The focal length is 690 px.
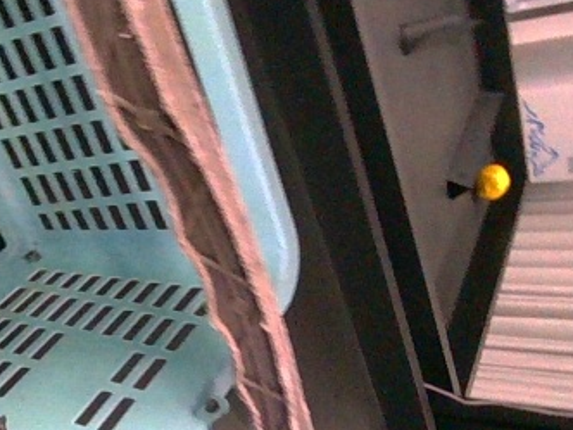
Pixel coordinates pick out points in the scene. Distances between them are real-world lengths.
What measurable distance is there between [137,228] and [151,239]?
0.036ft

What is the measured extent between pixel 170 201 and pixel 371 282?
2.508 ft

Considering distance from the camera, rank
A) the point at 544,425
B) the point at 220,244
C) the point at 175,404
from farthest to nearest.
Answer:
the point at 544,425 > the point at 175,404 > the point at 220,244

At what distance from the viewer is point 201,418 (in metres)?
0.326

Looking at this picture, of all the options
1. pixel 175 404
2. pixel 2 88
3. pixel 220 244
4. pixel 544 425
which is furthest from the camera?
pixel 544 425

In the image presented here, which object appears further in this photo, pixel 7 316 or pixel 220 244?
pixel 7 316

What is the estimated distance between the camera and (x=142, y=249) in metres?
0.443

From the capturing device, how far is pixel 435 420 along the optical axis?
1130mm

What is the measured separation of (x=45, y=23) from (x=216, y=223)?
0.296m

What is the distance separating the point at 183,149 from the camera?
0.415ft

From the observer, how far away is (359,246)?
2.817ft

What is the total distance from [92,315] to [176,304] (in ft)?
0.176

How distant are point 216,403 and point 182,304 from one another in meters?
0.079

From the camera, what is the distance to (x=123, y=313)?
0.401 m

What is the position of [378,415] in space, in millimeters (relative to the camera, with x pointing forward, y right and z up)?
(1022, 138, -299)

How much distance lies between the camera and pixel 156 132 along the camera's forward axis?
126 millimetres

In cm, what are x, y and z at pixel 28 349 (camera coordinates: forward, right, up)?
(38.5, -15.1, -7.8)

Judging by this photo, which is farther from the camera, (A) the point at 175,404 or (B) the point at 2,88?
(B) the point at 2,88

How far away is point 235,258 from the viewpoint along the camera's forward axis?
0.136m

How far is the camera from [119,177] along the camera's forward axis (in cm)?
41.9

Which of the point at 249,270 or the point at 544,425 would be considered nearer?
the point at 249,270

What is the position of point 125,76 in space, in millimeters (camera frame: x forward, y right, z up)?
(122, -28, 24)

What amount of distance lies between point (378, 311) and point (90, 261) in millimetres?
527
